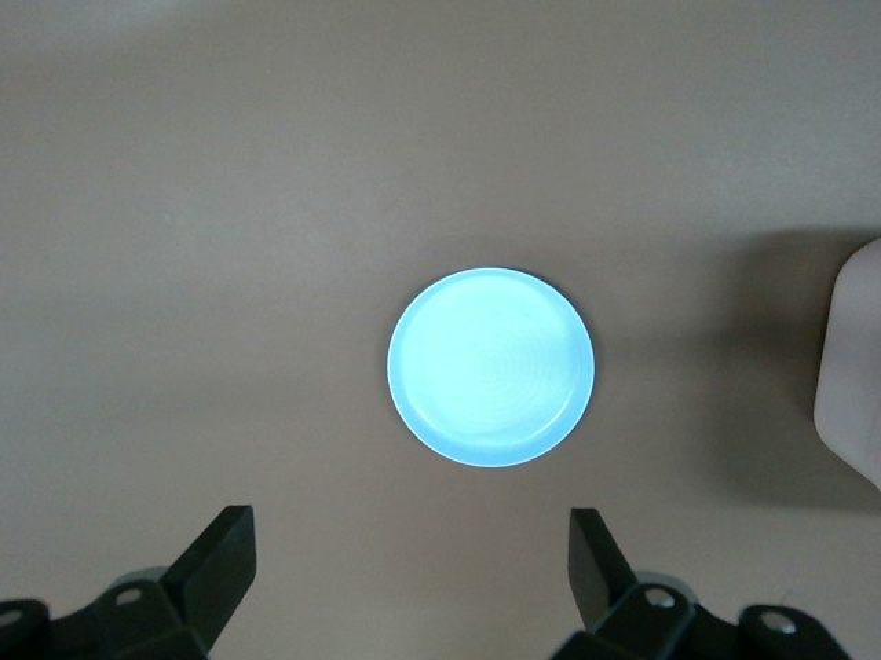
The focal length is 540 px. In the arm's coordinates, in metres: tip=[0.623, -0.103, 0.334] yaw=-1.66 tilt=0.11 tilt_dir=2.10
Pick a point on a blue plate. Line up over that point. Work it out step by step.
Blue plate: at (493, 366)
Where the gripper would land: (467, 348)
Gap right in the picture ~ 0.024 m
Gap up in the picture ~ -0.017 m
Picture right, in the arm's axes = (cos(yaw), sin(yaw)) = (cos(-1.66), sin(-1.66)) = (-0.089, -0.996)
Picture up, in the arm's axes = (-sin(yaw), cos(yaw)) = (0.996, -0.089)
Move = gap right * picture right + gap up * picture up = 0.024 * (-0.089, -0.996) + (-0.017) * (0.996, -0.089) = (-0.019, -0.022) m
Target = tip + move = (0.623, -0.103) + (-0.019, -0.022) = (0.604, -0.125) m
Length of the move = sqrt((-0.019)**2 + (-0.022)**2) = 0.029 m
Lined up to begin with (within 0.02 m)? 0.029 >= 0.02, so no
